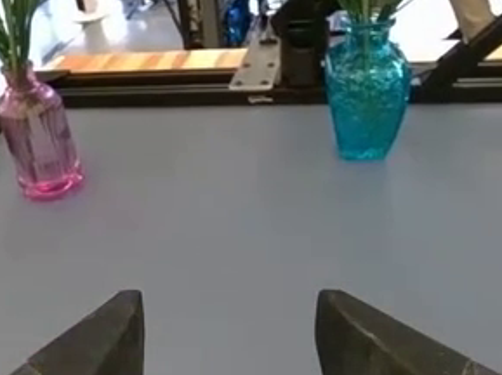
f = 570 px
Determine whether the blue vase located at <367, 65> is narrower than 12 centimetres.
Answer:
yes
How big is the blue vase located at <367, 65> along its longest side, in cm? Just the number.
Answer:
12
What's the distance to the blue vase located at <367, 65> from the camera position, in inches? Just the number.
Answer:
19
